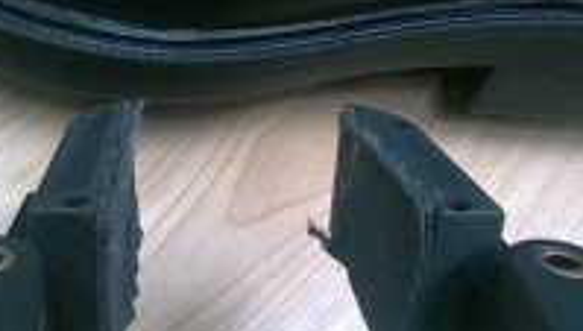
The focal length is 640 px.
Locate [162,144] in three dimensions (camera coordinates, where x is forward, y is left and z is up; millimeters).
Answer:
(154, 32, 5)

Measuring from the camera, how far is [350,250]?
0.10m

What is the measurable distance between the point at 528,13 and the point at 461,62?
0.02 meters

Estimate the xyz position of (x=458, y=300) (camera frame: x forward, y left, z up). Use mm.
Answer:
(82, -19, -16)

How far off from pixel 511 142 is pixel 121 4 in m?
0.12

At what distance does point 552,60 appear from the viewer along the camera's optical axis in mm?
165

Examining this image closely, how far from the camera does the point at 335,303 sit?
0.15m

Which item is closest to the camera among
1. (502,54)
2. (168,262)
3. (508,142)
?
(168,262)

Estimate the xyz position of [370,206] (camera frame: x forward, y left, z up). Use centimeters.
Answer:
(9.4, -1.1, -0.6)

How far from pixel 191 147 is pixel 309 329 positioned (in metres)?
0.05

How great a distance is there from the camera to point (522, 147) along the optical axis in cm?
18.9

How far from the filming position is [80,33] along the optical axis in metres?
0.13

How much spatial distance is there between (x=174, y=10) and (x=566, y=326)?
96 millimetres

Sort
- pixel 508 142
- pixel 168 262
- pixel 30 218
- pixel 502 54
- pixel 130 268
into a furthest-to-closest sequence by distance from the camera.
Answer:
pixel 508 142 → pixel 502 54 → pixel 168 262 → pixel 130 268 → pixel 30 218

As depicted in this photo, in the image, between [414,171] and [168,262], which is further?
[168,262]

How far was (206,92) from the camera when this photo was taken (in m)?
0.14

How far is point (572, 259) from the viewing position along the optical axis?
7.7 centimetres

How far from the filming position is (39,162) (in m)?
0.14

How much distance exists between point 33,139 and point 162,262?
0.141ft

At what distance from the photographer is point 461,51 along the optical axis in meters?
0.16

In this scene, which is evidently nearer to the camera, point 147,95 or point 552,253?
point 552,253

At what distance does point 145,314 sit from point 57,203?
0.07 metres

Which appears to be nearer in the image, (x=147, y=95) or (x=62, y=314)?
(x=62, y=314)
